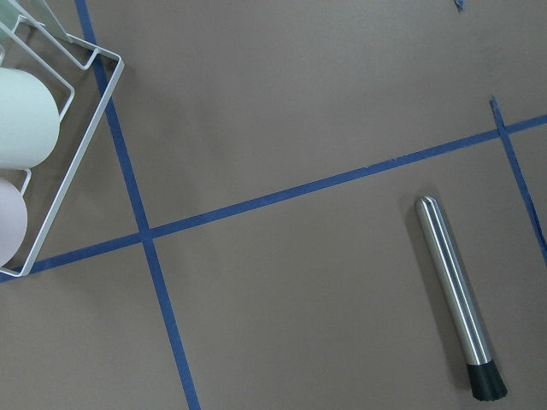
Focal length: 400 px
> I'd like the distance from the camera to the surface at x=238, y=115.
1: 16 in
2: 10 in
1
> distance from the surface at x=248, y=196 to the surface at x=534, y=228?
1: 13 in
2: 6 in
1
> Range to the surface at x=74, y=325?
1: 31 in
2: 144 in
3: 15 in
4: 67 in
3
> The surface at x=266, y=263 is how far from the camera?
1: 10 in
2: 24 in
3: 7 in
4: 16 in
4
